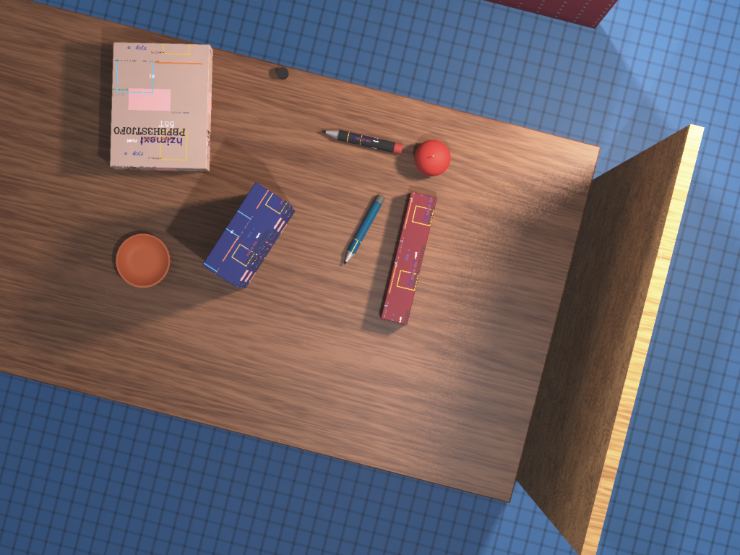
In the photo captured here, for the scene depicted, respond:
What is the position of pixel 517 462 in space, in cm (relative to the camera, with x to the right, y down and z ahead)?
(24.3, 30.5, 277.8)

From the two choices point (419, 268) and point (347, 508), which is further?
point (347, 508)

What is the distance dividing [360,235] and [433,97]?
86.6 centimetres

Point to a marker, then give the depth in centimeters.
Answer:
(366, 141), 276.9 centimeters

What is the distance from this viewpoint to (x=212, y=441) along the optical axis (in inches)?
139.81

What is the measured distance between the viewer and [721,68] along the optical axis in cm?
356.4

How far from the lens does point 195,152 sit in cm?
272.8

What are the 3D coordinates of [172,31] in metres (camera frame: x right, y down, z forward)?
(-0.420, -0.523, 3.566)

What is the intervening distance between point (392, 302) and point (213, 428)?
3.048ft

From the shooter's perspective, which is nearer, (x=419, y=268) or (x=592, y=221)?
(x=419, y=268)

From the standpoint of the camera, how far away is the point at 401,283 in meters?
2.745

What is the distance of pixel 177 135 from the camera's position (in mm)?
2728

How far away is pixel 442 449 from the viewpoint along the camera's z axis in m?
2.778

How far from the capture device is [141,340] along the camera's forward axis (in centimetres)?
278.1

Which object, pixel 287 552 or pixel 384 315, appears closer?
pixel 384 315

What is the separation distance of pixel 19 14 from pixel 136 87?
0.815 feet

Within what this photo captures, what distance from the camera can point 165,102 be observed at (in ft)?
8.954

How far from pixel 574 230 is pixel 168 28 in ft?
3.885
